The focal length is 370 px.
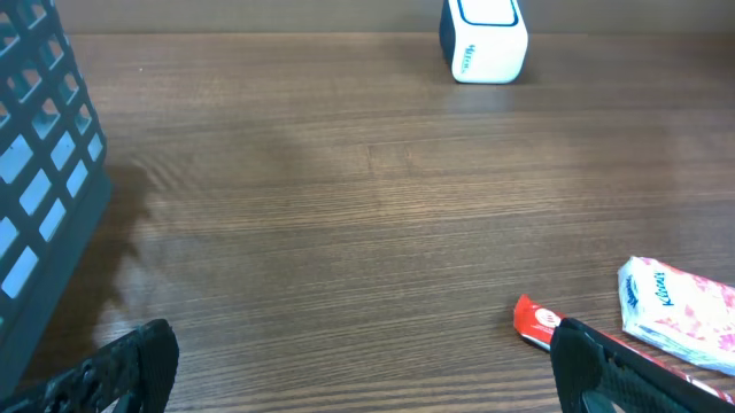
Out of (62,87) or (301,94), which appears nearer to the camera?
(62,87)

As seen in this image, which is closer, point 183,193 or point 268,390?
point 268,390

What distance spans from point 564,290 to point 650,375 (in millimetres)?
221

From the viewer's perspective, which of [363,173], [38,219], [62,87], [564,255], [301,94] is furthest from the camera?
[301,94]

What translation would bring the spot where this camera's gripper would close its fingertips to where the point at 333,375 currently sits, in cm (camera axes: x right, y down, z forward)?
(-1.9, 6.5, 12.2)

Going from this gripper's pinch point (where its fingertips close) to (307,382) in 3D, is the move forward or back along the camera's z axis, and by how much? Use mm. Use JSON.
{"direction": "forward", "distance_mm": 119}

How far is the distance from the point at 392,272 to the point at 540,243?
0.124 m

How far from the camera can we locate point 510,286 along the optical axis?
26.7 centimetres

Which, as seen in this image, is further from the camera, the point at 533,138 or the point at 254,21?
the point at 254,21

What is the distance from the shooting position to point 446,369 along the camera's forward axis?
22.4cm

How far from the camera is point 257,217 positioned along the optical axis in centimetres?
29.9

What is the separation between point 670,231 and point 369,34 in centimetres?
45.3

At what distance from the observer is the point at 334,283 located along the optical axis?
0.854 feet

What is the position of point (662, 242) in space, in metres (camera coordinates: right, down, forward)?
(0.241, 0.029, 0.303)

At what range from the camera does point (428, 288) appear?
10.30 inches

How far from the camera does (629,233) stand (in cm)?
30.8

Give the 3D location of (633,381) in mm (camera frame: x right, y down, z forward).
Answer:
(49, 32, 68)

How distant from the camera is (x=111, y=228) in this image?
11.09 inches

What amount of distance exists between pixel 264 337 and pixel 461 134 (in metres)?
0.278

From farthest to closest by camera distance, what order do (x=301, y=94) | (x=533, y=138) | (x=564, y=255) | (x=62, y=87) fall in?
1. (x=301, y=94)
2. (x=533, y=138)
3. (x=564, y=255)
4. (x=62, y=87)

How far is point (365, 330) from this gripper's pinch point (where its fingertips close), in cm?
14.9

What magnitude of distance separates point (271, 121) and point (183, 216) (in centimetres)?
14.5

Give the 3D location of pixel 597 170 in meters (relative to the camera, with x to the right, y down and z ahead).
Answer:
(0.225, -0.036, 0.363)

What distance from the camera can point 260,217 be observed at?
29.9 centimetres

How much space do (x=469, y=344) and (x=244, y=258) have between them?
166mm

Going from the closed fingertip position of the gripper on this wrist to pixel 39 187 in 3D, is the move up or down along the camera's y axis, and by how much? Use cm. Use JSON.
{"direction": "up", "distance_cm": 4.5}

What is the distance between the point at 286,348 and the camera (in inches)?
8.93
